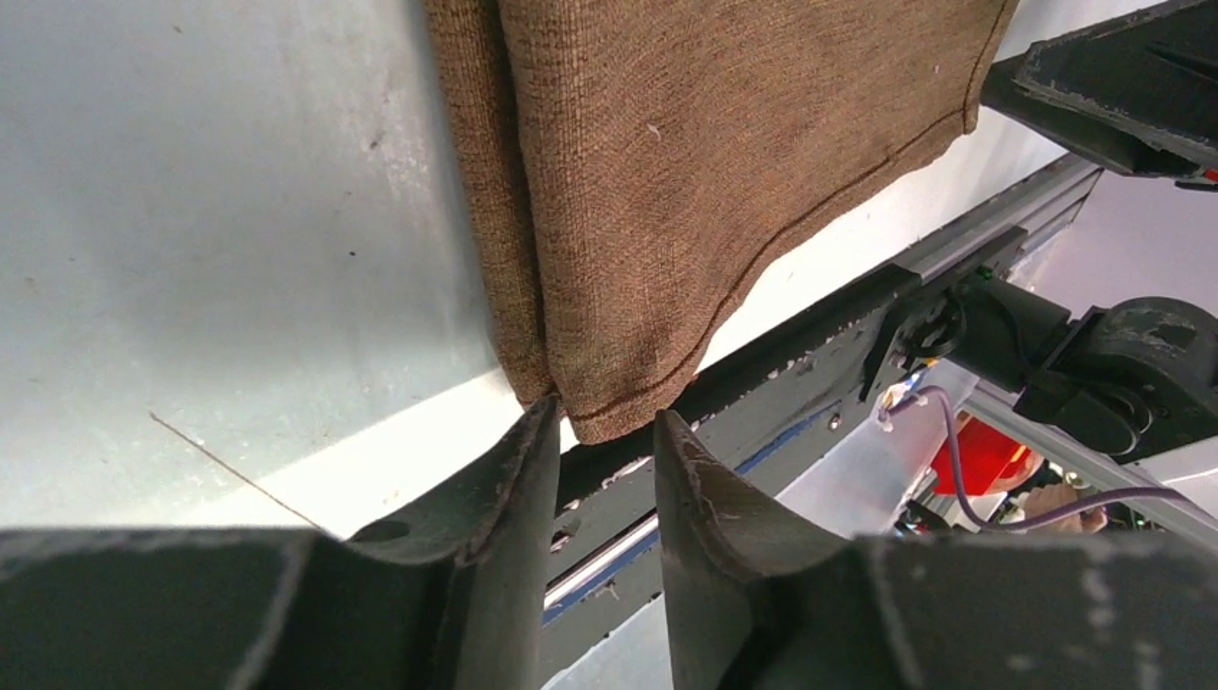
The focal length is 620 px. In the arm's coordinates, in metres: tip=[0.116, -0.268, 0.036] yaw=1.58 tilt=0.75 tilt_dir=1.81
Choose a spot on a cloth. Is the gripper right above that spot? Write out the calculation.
Cloth: at (678, 128)
Where the gripper would land: (574, 395)
Error right in the picture ≈ 0.043 m
Error up in the picture ≈ 0.055 m
Picture right, in the arm's axes = (cos(yaw), sin(yaw)) = (cos(1.58), sin(1.58)) = (-0.009, 1.000)
Picture up, in the arm's axes = (-sin(yaw), cos(yaw)) = (-1.000, -0.009)
Move = error right × picture right + error up × picture up = 0.043 × (-0.009, 1.000) + 0.055 × (-1.000, -0.009) = (-0.055, 0.043) m
New position = tip + move = (0.116, -0.268) + (-0.055, 0.043) = (0.061, -0.225) m
Length of the move = √((-0.055)² + 0.043²) = 0.070 m
Lined up (within 0.02 m)? 0.070 ≥ 0.02, so no
